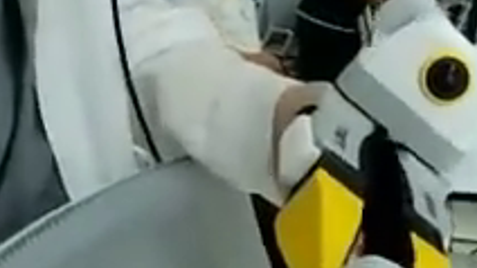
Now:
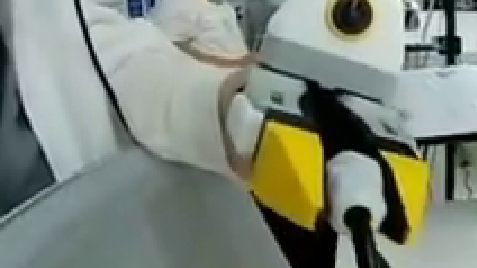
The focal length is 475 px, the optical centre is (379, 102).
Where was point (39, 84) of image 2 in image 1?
[59, 87]
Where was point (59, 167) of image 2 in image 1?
[72, 180]
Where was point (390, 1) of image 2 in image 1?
moved
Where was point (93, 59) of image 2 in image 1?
[120, 72]
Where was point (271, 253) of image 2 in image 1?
out of view
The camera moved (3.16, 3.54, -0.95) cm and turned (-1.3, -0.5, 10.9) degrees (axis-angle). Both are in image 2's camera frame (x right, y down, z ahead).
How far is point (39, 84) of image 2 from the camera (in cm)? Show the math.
Match in image 1: (59, 87)
Lens distortion: too large to triangulate
Depth ≈ 24.3 cm
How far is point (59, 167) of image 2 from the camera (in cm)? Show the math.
Match in image 1: (72, 180)
Lens distortion: too large to triangulate
Depth ≈ 24.9 cm
